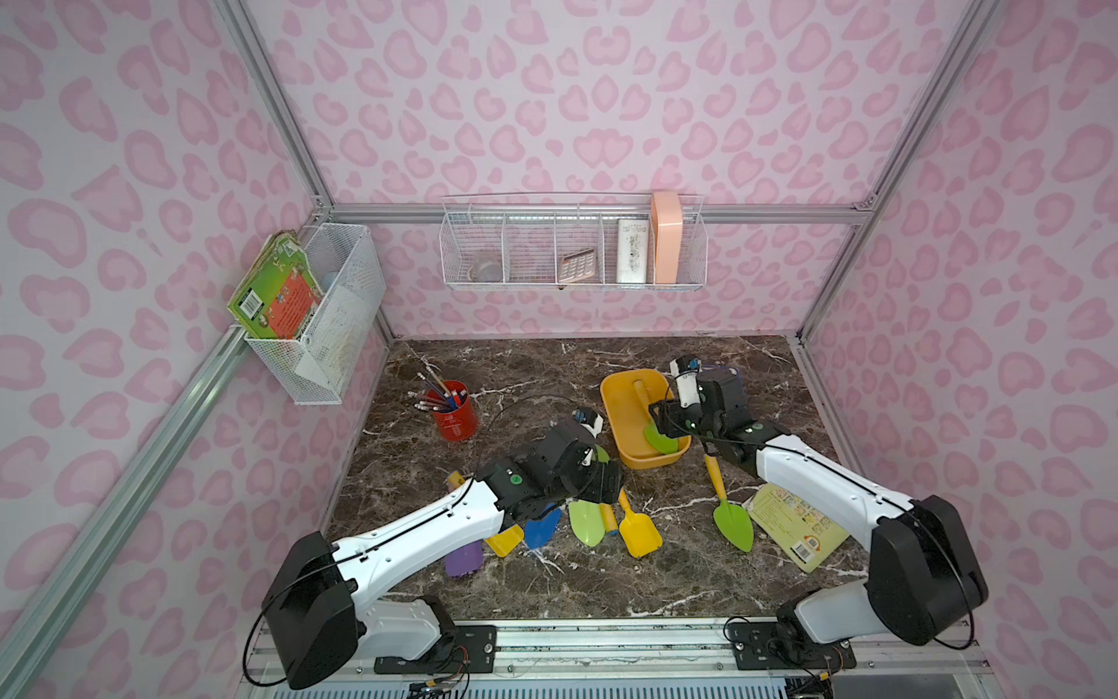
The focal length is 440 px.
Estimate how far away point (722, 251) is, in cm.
107.9
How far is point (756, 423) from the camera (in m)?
0.660
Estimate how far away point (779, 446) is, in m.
0.596
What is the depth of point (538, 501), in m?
0.562
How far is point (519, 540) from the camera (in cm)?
87.1
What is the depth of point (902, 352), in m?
0.923
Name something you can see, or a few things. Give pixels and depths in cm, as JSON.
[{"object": "small brown palette", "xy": [578, 265], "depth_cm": 96.1}, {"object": "white box in shelf", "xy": [632, 233], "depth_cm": 93.6}, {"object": "red pen cup", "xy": [458, 424], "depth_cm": 96.5}, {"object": "round glass jar", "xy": [486, 271], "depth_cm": 94.4}, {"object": "pink case", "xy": [667, 205], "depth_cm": 83.9}, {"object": "purple plastic shovel", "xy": [470, 557], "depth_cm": 84.6}]
